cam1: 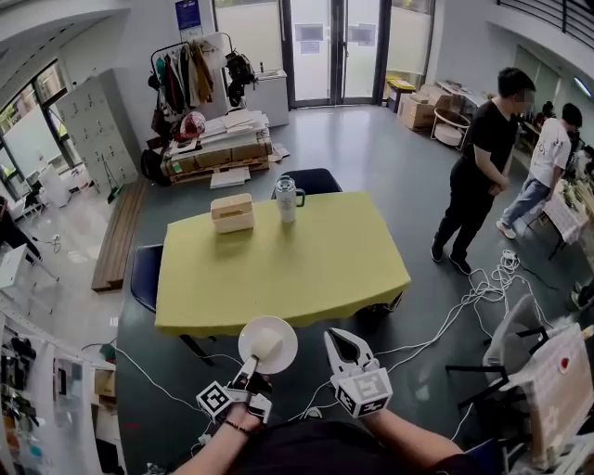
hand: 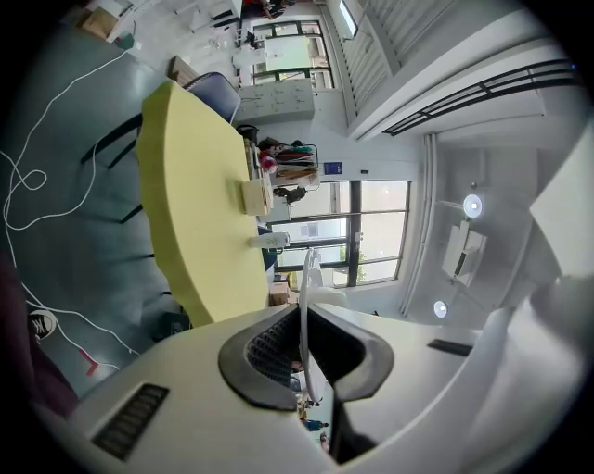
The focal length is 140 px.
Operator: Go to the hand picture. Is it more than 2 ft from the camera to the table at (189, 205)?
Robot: no
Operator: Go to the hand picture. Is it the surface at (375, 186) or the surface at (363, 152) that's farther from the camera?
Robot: the surface at (375, 186)
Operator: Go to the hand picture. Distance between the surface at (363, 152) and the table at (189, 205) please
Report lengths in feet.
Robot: about 12.7 ft
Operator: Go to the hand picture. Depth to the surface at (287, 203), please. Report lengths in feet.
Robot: about 10.4 ft
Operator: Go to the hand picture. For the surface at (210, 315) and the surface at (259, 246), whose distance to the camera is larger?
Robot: the surface at (259, 246)
